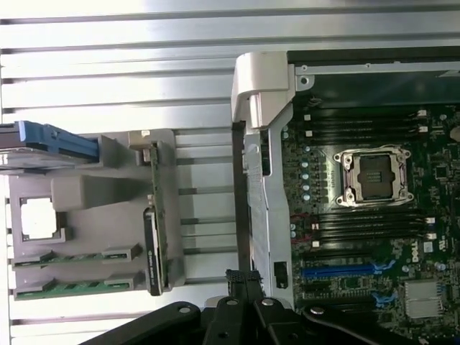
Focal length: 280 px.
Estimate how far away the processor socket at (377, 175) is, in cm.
36.6
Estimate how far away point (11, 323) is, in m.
0.37
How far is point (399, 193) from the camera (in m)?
0.36
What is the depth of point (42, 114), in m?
0.38
